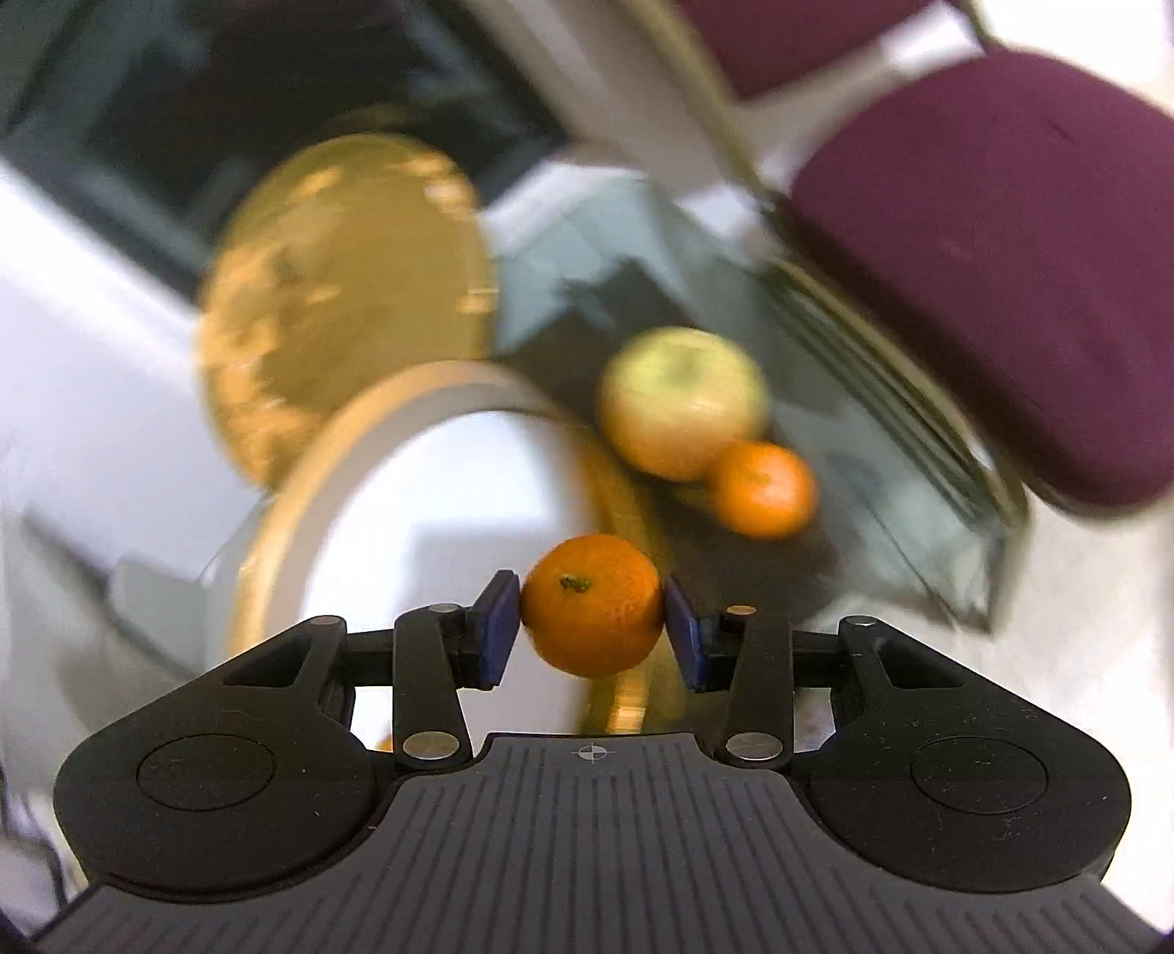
Is the orange located at x=763, y=488 narrow enough relative to a 2.2 cm gripper opening? no
Moving the yellow-green apple toward the lid: is that a move to the left or to the right in this view? left
in the frame, does the orange located at x=763, y=488 sit left or right of the lid? right
If someone dragged the yellow-green apple to the lid, would that drag bring the object closer to the camera or farther from it? farther
Vertically in the image, from the orange located at x=763, y=488 to the lid: up or down? up
Does the lid lie farther from the camera than the orange located at x=763, y=488, or closer to it? farther
